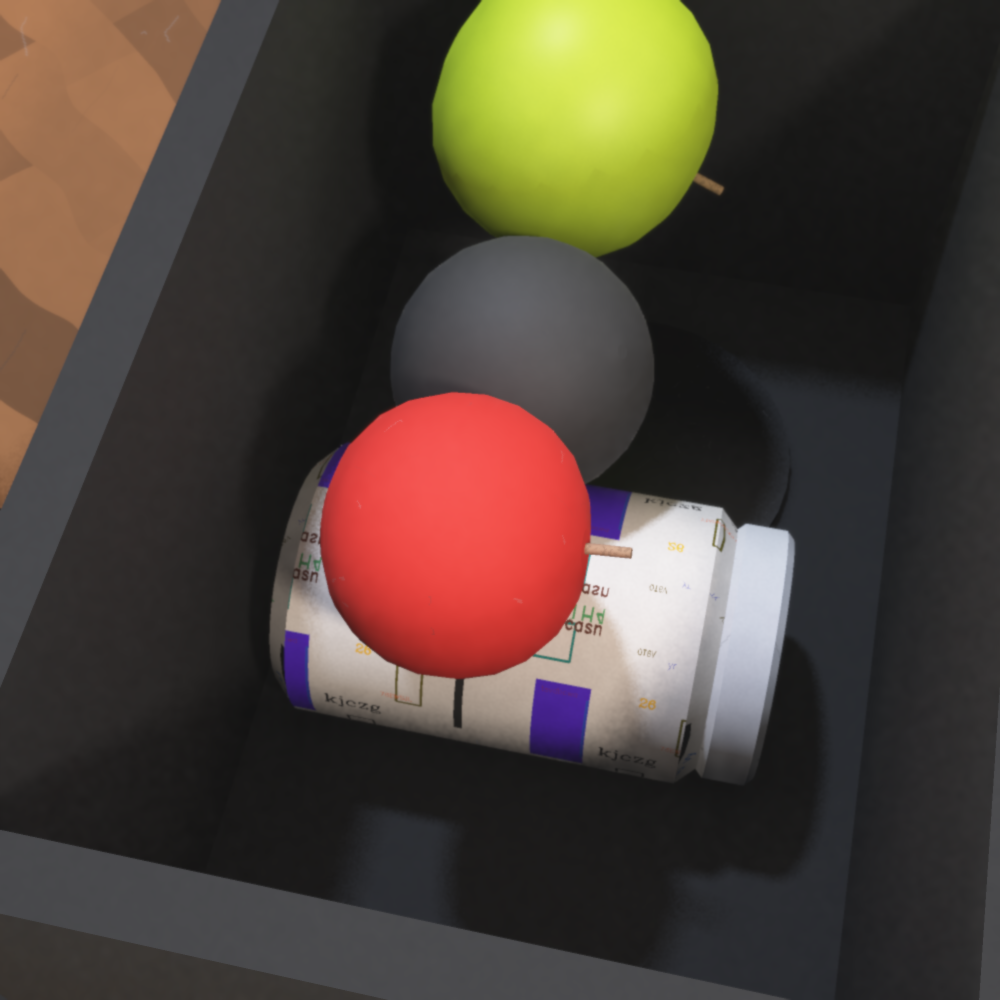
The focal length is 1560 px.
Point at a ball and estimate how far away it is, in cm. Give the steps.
Position in the image: (532, 342)
Edges: (412, 296), (651, 394)
Size in the image = √((651 − 412)² + (394 − 296)²) = 258 px
Physical size ≈ 6.3 cm
Depth = focal length × physical size / size in the image = 1560 × 6.3 / 258 = 38.1 cm
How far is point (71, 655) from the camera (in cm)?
30.8
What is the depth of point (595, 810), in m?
0.436
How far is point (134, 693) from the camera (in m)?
0.348
